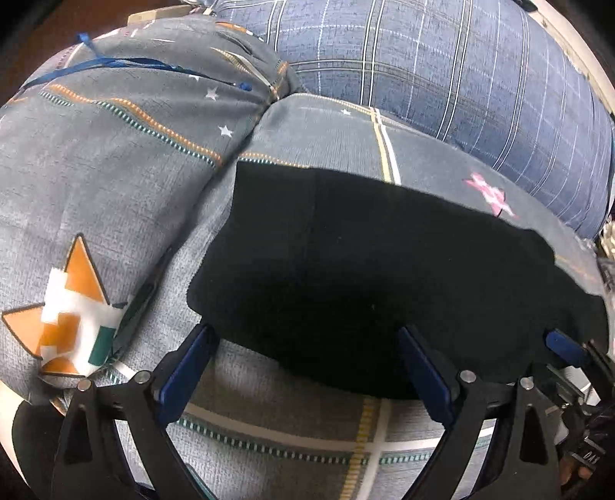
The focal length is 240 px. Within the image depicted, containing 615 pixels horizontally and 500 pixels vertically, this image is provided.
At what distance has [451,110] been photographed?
297 millimetres

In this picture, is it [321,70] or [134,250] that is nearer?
[134,250]

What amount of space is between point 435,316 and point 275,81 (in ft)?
1.170

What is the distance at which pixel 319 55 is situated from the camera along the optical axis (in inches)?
10.82

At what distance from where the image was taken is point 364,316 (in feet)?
0.412

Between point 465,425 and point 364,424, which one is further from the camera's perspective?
point 364,424

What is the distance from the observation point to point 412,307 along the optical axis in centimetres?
12.9

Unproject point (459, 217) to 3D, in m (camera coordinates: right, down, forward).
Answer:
(0.128, -0.035, 0.164)

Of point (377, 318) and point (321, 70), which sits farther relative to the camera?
point (321, 70)

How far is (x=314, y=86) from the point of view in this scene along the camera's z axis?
1.054ft

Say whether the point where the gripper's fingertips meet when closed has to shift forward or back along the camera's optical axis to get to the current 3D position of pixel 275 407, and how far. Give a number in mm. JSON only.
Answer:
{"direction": "back", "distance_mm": 19}

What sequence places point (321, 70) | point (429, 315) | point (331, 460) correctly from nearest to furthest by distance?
point (331, 460)
point (429, 315)
point (321, 70)

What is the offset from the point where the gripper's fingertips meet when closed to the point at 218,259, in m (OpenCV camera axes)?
(-0.050, -0.035, 0.000)

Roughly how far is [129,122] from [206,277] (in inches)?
5.00

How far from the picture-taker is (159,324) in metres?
0.120

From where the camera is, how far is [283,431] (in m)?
0.105

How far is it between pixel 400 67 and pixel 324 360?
0.419m

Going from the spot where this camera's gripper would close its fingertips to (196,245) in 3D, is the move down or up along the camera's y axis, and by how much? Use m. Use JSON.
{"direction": "up", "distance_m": 0.044}

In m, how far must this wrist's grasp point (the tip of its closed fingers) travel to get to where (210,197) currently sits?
0.117

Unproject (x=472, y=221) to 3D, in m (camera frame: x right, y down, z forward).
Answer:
(0.144, -0.033, 0.165)

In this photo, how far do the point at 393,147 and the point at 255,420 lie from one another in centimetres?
29.9

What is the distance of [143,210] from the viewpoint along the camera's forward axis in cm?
11.3

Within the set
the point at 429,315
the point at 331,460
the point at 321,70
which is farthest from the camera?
the point at 321,70

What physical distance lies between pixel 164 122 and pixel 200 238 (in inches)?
3.83

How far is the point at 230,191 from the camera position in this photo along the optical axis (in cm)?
17.6

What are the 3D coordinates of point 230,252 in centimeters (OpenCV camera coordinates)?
(-4.4, -0.4, 13.3)

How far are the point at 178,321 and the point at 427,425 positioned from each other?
168 millimetres
